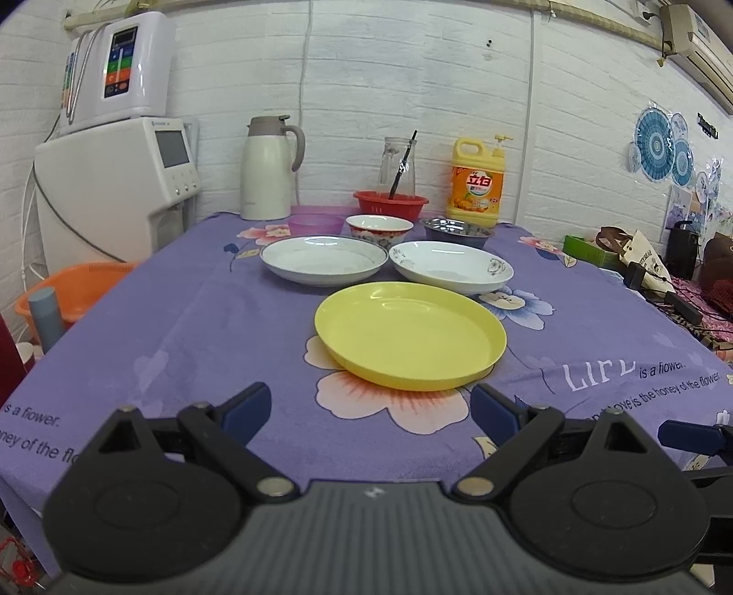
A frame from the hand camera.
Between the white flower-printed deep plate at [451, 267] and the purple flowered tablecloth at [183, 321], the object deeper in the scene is the white flower-printed deep plate.
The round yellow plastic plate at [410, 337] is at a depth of 0.331 m.
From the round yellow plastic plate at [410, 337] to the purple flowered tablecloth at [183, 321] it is 0.238 m.
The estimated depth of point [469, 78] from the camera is 0.804 m.
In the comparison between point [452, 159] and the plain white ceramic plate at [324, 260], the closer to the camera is the plain white ceramic plate at [324, 260].
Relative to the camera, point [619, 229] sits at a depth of 0.929 m.
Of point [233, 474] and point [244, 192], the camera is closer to point [233, 474].
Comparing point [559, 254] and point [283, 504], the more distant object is point [559, 254].
